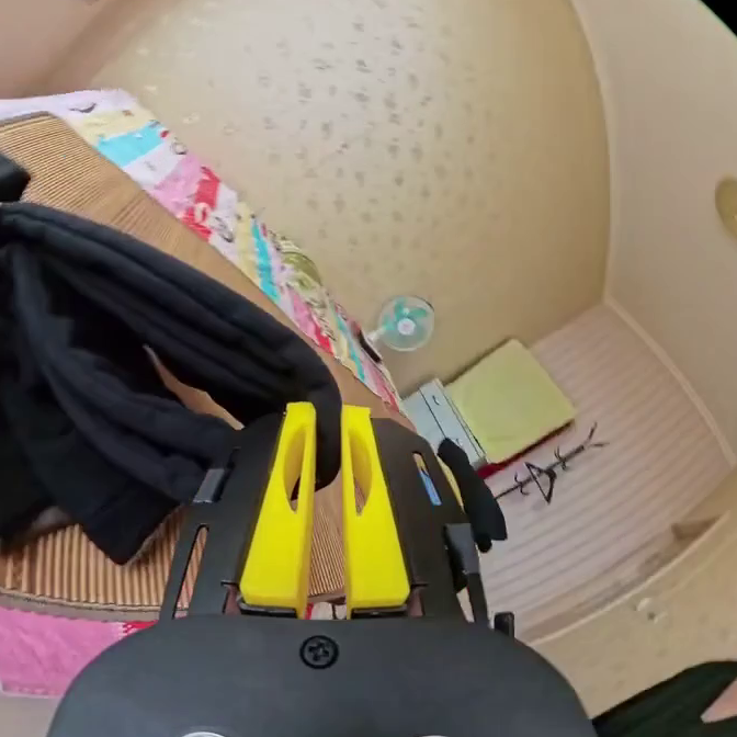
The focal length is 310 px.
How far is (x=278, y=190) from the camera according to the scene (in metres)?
1.399

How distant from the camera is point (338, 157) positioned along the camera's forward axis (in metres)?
1.383

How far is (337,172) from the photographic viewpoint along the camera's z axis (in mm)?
1437

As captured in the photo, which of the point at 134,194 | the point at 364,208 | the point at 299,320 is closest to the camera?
the point at 134,194

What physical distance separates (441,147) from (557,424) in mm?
2213

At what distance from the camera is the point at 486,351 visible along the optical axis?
9.659ft

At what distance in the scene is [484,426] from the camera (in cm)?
262.4

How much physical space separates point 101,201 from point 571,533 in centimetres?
330.8

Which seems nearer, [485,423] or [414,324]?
[414,324]

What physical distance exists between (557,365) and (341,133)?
2.795 metres

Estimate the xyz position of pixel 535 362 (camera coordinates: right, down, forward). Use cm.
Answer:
(155.5, -9.2, 268.9)

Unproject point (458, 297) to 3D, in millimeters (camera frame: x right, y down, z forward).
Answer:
(698, -552, 2343)

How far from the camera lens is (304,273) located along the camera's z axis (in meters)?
1.447

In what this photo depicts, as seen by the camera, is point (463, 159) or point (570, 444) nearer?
point (463, 159)

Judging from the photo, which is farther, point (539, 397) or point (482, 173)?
point (539, 397)

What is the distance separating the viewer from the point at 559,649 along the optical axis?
38.70 inches

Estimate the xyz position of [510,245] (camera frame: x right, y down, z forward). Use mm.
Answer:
(1055, -928, 2117)

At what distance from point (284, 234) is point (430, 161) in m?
0.901

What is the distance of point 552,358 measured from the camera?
2.951 metres

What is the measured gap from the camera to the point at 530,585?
79.71 inches

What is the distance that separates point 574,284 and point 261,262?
289.0 cm

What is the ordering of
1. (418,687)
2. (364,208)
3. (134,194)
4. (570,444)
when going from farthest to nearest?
(570,444) > (364,208) > (134,194) > (418,687)

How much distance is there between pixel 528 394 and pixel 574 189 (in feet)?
5.673
